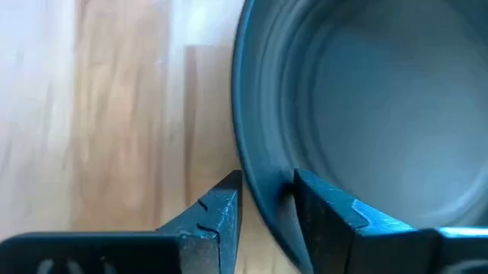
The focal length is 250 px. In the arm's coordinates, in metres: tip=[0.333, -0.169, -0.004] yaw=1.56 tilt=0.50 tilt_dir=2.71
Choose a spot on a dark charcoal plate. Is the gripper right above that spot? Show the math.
Dark charcoal plate: pixel (360, 71)
Going straight down, the gripper lands at: (272, 179)
Gap right in the image ≈ 0.045 m
Gap up in the image ≈ 0.051 m
Image right, in the arm's axes = (cos(yaw), sin(yaw)) = (cos(1.56), sin(1.56)) = (0.011, 1.000)
Image up, in the arm's axes = (-sin(yaw), cos(yaw)) = (-1.000, 0.011)
Move = gap right × image right + gap up × image up = 0.045 × (0.011, 1.000) + 0.051 × (-1.000, 0.011) = (-0.051, 0.046) m
New position = tip + move = (0.333, -0.169) + (-0.051, 0.046) = (0.282, -0.123) m
Distance to move = √((-0.051)² + 0.046²) = 0.069 m
Lined up (within 0.02 m)? 0.069 ≥ 0.02, so no
